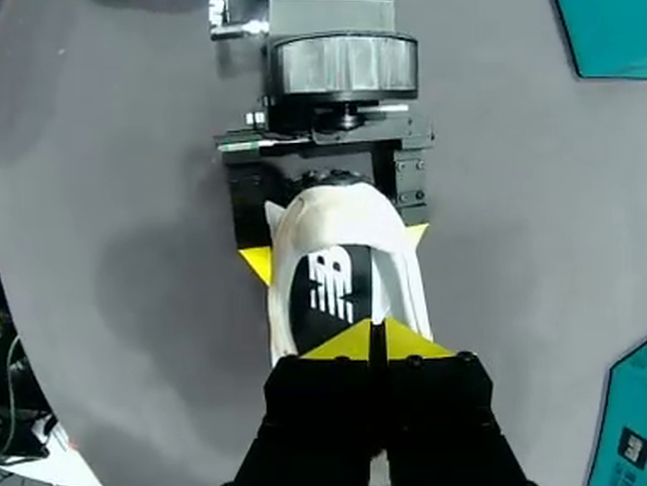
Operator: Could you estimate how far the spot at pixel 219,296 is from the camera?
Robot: About 10.6 in from the camera.
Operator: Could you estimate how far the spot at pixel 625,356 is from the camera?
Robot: About 12.7 in from the camera.
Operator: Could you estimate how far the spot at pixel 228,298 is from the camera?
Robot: About 10.6 in from the camera.
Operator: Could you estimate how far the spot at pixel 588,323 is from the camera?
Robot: About 12.1 in from the camera.
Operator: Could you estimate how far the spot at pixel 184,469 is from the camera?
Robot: About 11.4 in from the camera.
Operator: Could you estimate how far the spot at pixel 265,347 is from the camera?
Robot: About 10.9 in from the camera.
